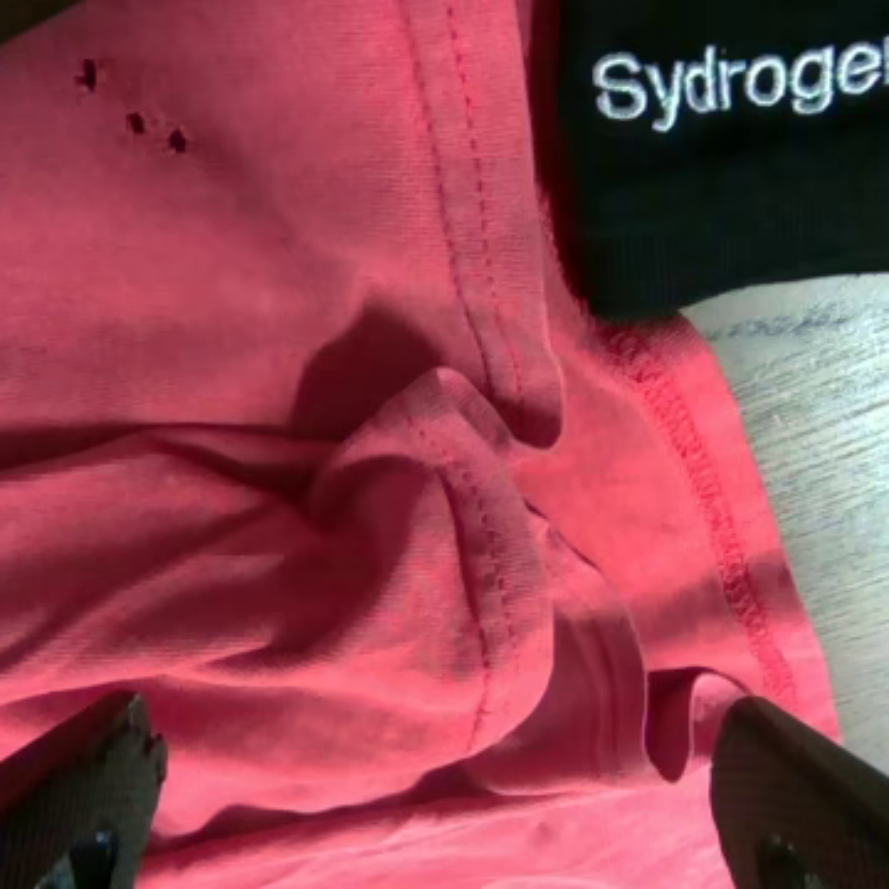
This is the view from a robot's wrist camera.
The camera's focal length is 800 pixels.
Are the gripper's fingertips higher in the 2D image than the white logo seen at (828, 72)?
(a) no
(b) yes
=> a
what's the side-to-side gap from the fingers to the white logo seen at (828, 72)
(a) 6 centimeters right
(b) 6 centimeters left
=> a
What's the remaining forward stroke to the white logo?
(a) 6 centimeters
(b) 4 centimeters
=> a
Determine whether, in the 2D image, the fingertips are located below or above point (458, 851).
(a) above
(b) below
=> a
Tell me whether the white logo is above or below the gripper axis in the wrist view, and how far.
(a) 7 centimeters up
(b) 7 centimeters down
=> a
